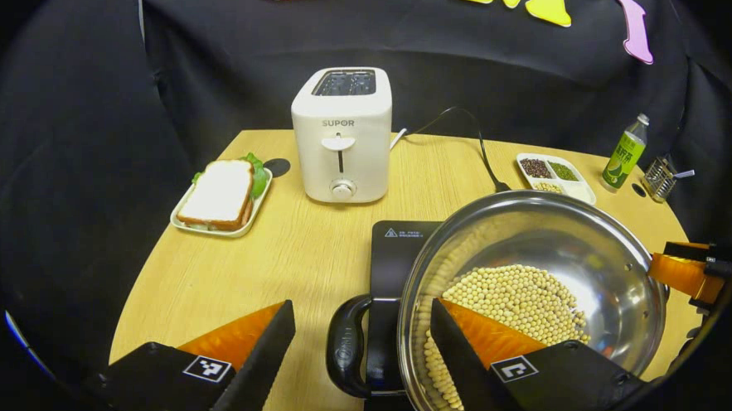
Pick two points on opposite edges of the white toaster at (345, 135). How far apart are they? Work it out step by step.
True size ≈ 10.5 cm
Edges: (295, 135), (390, 135)
Apparent size = 390 − 295 = 95 px
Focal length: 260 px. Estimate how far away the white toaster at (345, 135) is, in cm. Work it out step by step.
Distance from the camera = focal length × true size / apparent size = 260 × 10.5 / 95 = 28.7 cm
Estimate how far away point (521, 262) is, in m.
0.230
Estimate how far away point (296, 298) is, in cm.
24.9
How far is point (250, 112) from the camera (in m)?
0.529
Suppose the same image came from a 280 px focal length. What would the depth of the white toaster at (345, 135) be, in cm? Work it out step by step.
Distance from the camera = focal length × true size / apparent size = 280 × 10.5 / 95 = 30.9 cm
